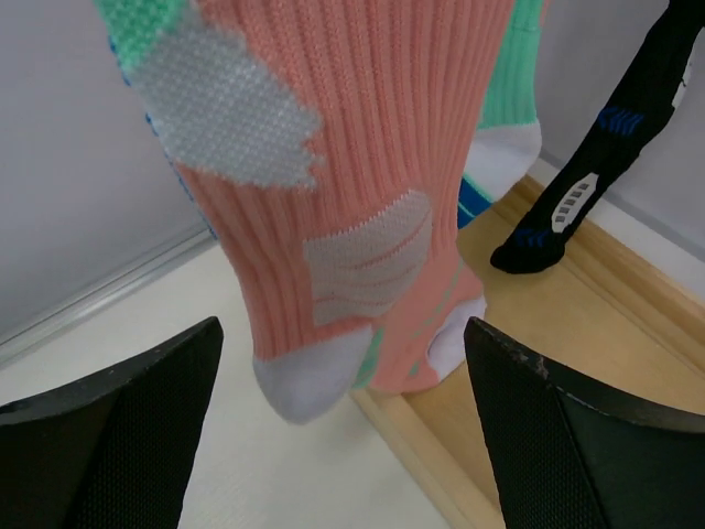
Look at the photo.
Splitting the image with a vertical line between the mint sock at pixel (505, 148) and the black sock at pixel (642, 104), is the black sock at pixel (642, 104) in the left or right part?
Right
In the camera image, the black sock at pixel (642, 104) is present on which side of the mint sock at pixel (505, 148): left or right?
Right
